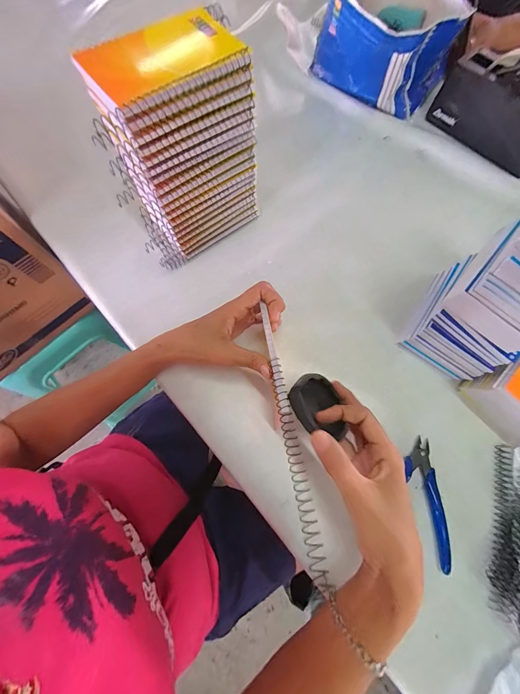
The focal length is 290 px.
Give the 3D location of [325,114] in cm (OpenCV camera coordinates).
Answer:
(12.0, -42.3, 49.0)

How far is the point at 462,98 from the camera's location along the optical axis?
1.406 ft

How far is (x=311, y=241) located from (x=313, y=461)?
11.76 inches

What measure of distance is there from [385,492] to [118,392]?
0.950 ft

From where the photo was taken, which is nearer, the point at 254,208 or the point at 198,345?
the point at 198,345

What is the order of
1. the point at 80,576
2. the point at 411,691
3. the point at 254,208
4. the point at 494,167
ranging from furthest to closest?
the point at 494,167 > the point at 254,208 > the point at 411,691 > the point at 80,576

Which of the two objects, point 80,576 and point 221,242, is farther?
point 221,242

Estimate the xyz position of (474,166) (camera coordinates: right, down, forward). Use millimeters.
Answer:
(366, -309, 460)

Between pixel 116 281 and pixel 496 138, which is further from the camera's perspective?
pixel 496 138

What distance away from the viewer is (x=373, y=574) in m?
0.25

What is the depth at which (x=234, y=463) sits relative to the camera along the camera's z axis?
0.34 meters

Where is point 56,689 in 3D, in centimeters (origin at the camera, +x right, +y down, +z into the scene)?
(-11.2, 18.7, 18.3)

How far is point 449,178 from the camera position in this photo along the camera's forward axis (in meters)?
0.46

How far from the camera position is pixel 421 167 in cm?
46.5

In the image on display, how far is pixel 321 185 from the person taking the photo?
1.484 ft

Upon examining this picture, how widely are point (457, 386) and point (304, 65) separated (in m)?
0.62

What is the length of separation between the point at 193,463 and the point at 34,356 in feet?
1.31

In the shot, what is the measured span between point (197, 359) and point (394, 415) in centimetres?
24.2

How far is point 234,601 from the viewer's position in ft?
1.51

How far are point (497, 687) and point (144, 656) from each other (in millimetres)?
309

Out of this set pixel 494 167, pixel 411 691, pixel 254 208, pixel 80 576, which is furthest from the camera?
pixel 494 167

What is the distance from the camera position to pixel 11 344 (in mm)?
546

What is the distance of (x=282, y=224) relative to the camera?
0.43m
